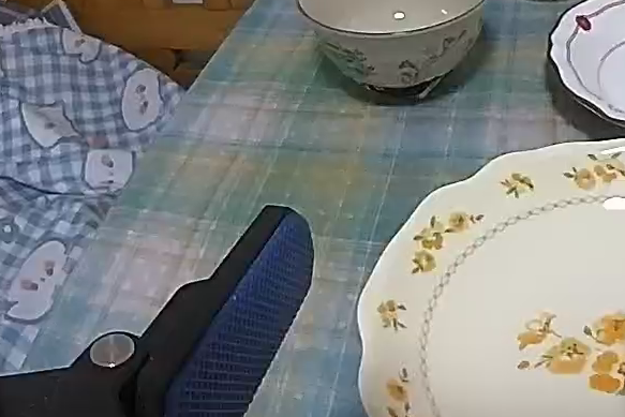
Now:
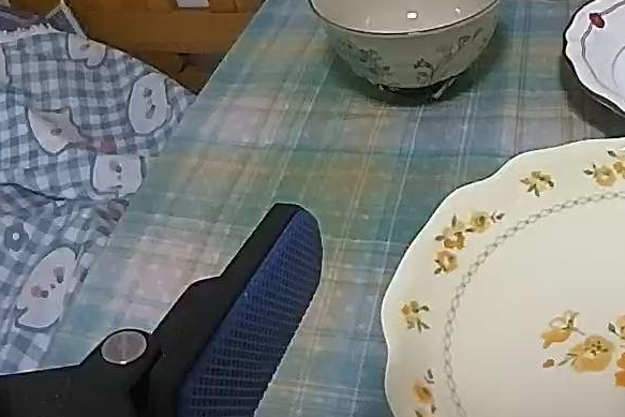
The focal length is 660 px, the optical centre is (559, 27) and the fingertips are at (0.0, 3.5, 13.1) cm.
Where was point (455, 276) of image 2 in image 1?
[434, 276]
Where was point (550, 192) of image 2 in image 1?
[530, 194]
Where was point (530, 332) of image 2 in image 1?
[506, 334]
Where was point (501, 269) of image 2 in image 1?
[479, 270]
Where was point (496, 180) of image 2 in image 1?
[477, 181]
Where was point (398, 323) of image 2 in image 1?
[374, 321]
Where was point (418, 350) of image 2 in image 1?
[394, 348]
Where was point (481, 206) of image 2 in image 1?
[461, 206]
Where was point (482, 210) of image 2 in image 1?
[462, 211]
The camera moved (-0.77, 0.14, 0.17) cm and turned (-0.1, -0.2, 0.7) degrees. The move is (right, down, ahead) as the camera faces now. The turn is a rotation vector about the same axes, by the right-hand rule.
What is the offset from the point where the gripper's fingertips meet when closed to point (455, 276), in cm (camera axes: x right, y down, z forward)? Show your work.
Same point in image 1: (434, 276)
Lens distortion: too large to triangulate
Depth ≈ 27.4 cm
Right of the camera ≈ -4.6 cm
Down from the camera ≈ 11.0 cm
Offset = (right, down, depth) − fingertips = (-4.6, 11.0, 27.4) − (0.0, 3.5, 13.1) = (-4.6, 7.5, 14.3) cm
If I closed now, would that point be between the fingertips? no
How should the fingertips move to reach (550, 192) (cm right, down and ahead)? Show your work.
Same point in image 1: (530, 194)
Lens distortion: small
With the camera's turn undone = (530, 194) rotated by (0.1, 0.2, -0.7) degrees = (534, 193)
Shift in x = 534 − 550 = -16 px
Pixels from centre = 534 − 559 = -25 px
Depth = (focal length × move right − pixels from centre × move ahead) / shift = (660 × (-0.77) − (-25) × 0.17) / (-16) = (-508.2 − (-4.25)) / (-16) = -503.95 / (-16) = 31.5 cm
Right of the camera = (x − centre x) × depth / focal length = (550 − 559) × 31.5 / 660 = -0.4 cm
Down from the camera = (y − centre y) × depth / focal length = (192 − 27) × 31.5 / 660 = 7.9 cm
Offset = (right, down, depth) − fingertips = (-0.4, 7.9, 31.5) − (0.0, 3.5, 13.1) = (-0.4, 4.4, 18.4) cm
If I closed now, would that point be between the fingertips? no
